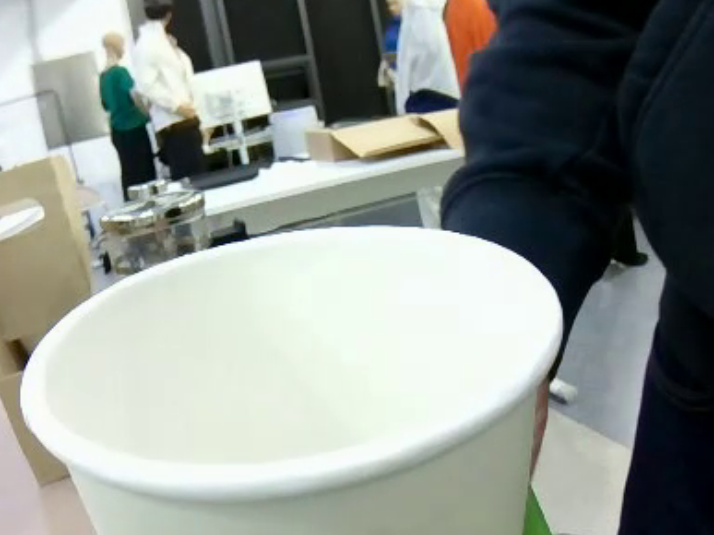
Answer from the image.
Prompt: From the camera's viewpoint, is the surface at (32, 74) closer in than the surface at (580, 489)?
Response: no

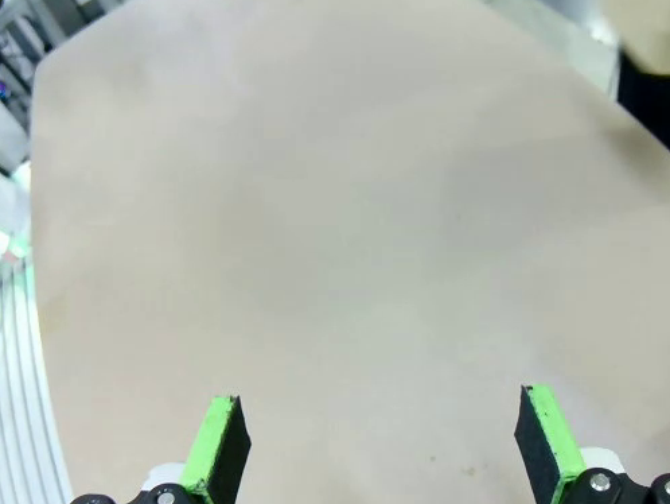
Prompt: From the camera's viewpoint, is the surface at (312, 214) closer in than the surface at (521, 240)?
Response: no

